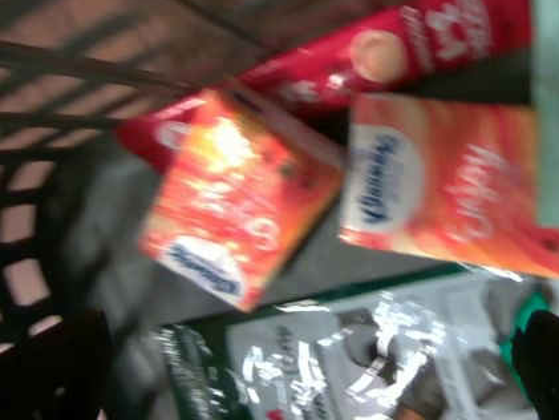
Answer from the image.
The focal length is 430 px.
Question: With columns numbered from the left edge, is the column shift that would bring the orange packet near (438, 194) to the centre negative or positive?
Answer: Negative.

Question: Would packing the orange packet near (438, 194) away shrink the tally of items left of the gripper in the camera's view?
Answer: No.

